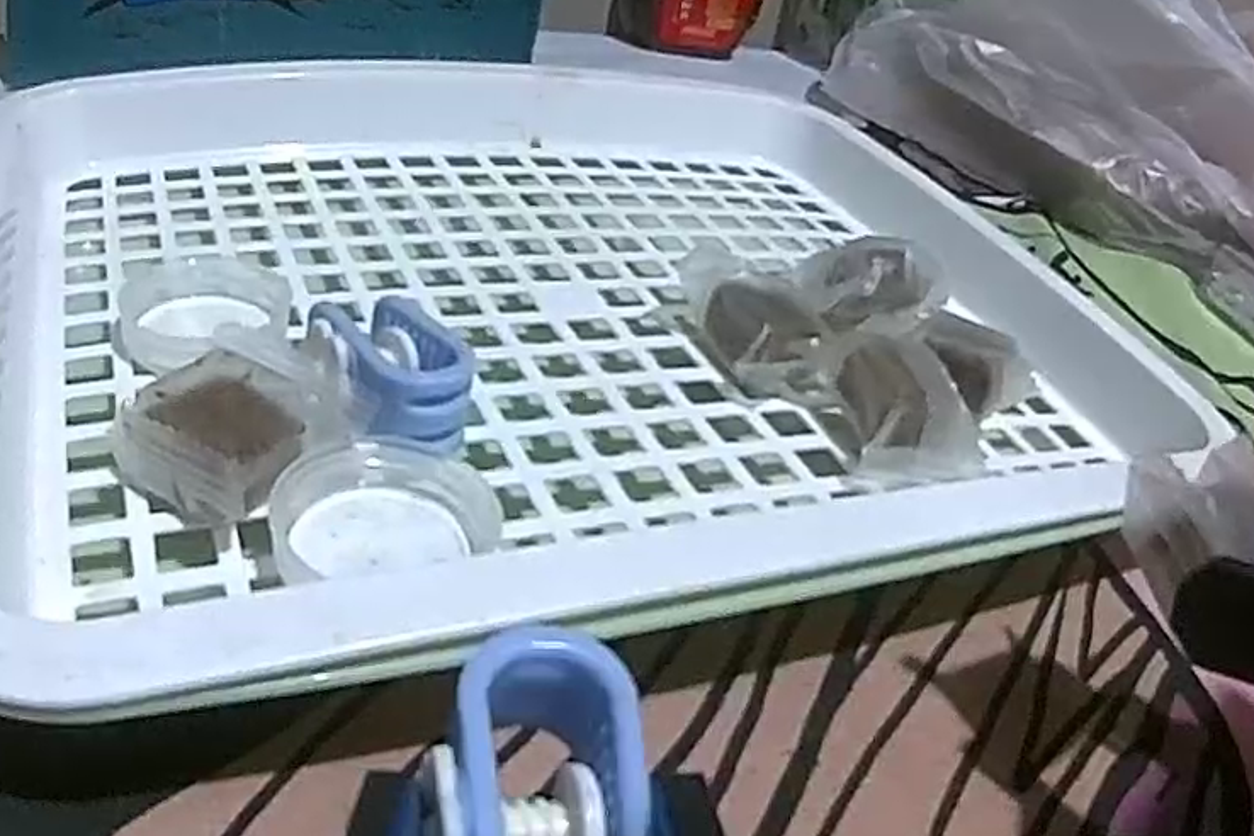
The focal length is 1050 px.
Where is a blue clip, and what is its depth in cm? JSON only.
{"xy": [412, 369], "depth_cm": 21.7}
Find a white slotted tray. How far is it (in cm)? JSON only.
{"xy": [534, 199], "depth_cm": 32.8}
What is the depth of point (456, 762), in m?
0.119
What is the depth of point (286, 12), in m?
0.436
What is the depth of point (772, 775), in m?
0.183
